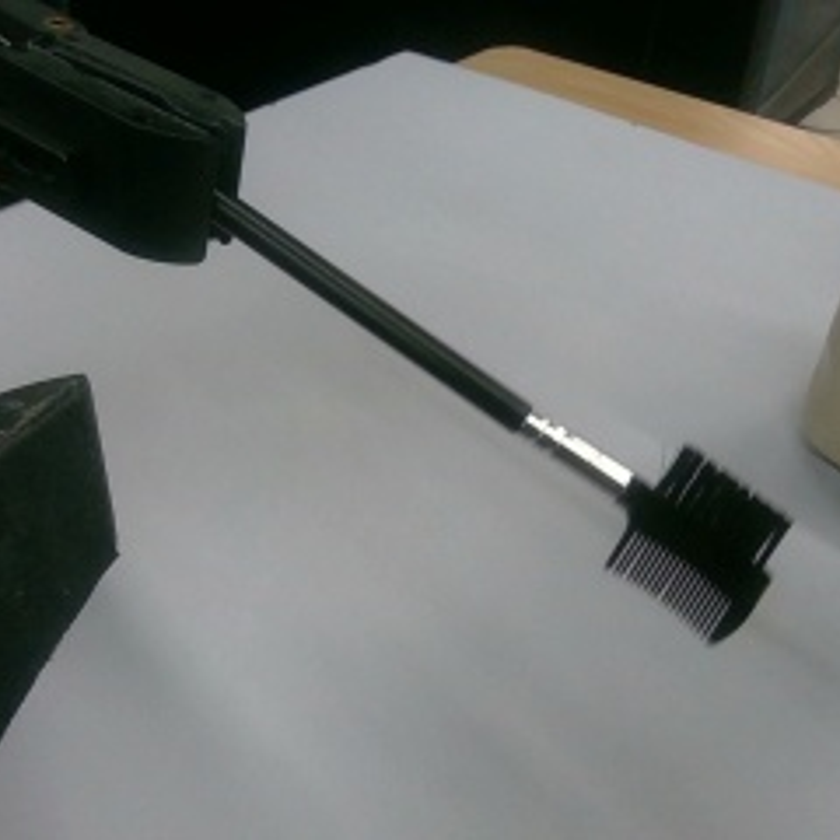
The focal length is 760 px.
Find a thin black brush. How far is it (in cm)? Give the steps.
Location: (705, 533)
Edges: (223, 197), (761, 588)
Span in pixels = sqrt((761 - 223)^2 + (588 - 197)^2) = 665 px
Physical span: about 11.0 cm
Distance from the camera = focal length * physical span / span in pixels = 760 * 11.0 / 665 = 12.6 cm
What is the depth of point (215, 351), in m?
0.328
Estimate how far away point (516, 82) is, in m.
0.563
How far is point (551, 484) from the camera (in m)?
0.264
